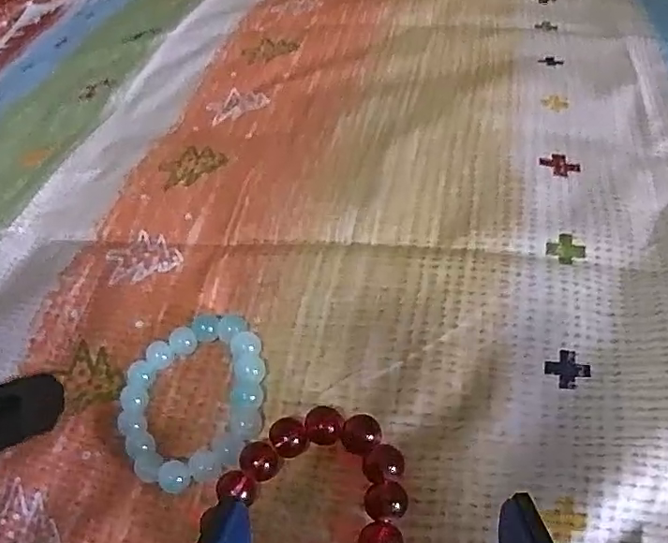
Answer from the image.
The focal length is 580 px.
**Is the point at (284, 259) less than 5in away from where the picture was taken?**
No

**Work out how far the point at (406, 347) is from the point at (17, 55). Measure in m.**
0.571m

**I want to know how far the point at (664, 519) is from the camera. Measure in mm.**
143mm

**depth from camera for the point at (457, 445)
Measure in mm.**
175mm

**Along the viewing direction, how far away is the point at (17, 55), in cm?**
53.6cm

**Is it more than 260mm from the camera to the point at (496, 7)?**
Yes

